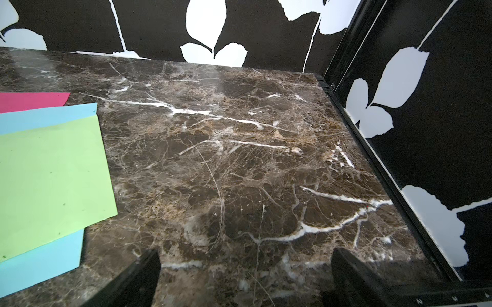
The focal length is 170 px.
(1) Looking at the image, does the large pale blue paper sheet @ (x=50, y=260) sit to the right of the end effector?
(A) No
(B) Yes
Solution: A
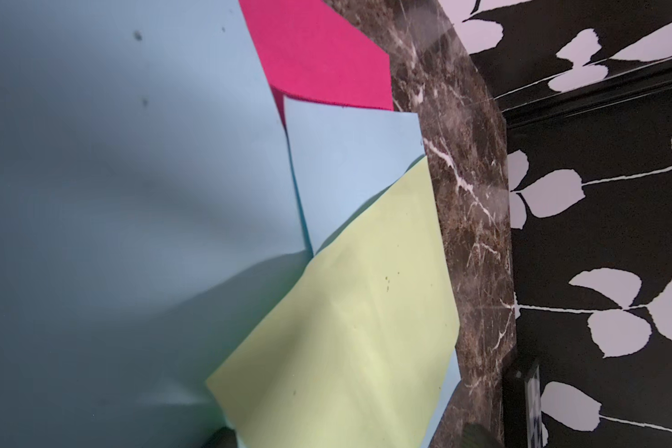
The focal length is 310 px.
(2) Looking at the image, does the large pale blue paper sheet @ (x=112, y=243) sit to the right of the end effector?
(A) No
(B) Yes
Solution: A
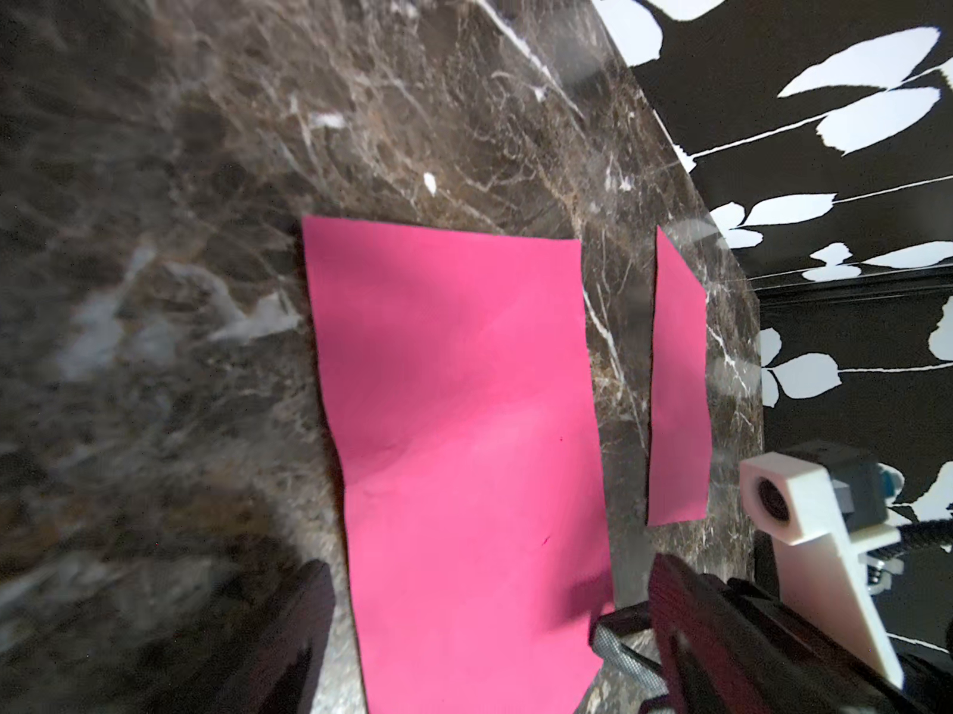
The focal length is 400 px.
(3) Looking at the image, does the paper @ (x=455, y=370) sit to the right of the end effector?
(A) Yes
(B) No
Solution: B
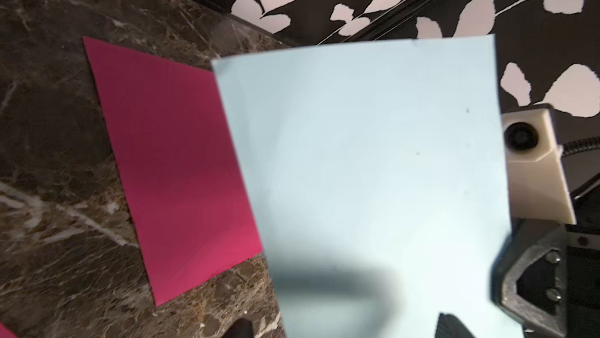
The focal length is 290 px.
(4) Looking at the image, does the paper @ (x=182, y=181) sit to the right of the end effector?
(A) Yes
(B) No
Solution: B
